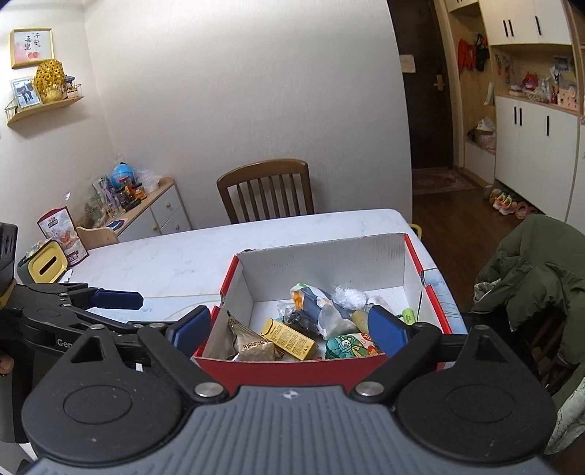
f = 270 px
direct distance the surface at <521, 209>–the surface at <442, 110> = 1.40 meters.
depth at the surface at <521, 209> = 1.63 meters.
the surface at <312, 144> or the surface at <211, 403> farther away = The surface at <312, 144>.
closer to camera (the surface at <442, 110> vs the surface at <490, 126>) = The surface at <490, 126>.
